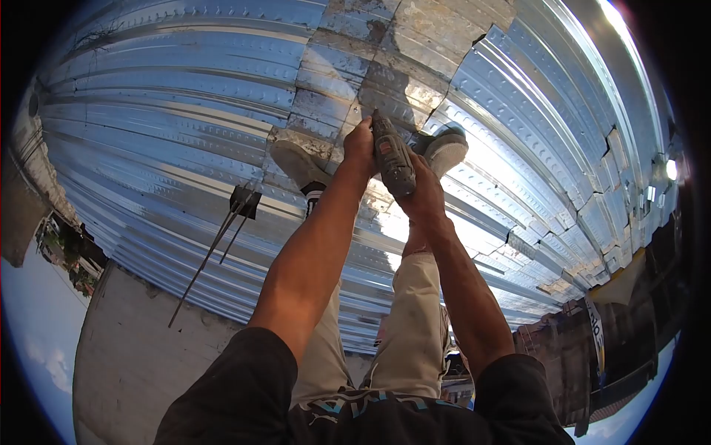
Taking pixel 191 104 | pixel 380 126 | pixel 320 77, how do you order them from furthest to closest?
pixel 191 104 > pixel 320 77 > pixel 380 126

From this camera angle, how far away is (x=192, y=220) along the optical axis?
100.0 centimetres

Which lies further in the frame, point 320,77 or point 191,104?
point 191,104

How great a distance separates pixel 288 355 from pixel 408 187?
27.2cm

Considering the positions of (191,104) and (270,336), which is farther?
(191,104)

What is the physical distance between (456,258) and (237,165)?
2.634 feet

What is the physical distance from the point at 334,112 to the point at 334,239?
456mm

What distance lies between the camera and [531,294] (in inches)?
48.09

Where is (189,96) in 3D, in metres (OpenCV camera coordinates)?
(-0.535, -0.468, 0.533)

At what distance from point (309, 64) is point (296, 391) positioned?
0.723m

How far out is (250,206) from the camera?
860 mm

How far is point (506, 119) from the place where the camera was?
0.474 metres

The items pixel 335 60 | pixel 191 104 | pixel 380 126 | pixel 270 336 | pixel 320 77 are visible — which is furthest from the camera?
pixel 191 104

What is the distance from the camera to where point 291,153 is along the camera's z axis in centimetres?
60.2

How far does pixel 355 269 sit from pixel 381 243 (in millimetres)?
206

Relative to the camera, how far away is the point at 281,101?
0.568 metres

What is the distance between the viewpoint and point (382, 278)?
117.2 centimetres

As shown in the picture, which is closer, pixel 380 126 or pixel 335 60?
pixel 380 126

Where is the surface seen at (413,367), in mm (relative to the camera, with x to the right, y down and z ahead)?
(140, 279, 398)

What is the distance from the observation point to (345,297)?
152.2 centimetres

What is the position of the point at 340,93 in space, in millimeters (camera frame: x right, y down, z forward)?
(-14, -350, 494)

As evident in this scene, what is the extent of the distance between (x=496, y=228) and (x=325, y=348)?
84.7cm

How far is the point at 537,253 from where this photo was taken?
0.885 m
